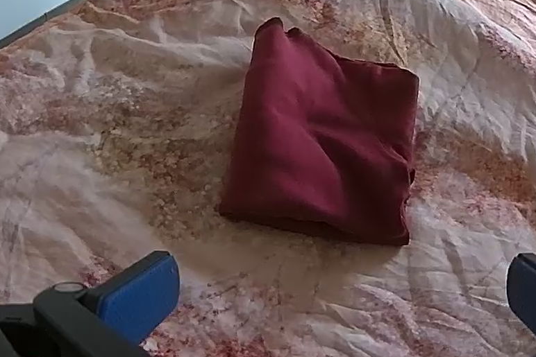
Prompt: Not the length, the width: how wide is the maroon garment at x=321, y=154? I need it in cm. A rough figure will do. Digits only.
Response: 19

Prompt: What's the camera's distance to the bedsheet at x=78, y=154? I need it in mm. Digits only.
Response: 467

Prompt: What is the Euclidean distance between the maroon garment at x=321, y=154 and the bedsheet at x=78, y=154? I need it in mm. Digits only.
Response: 254

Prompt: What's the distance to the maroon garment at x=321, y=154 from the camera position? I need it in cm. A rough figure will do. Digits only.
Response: 53

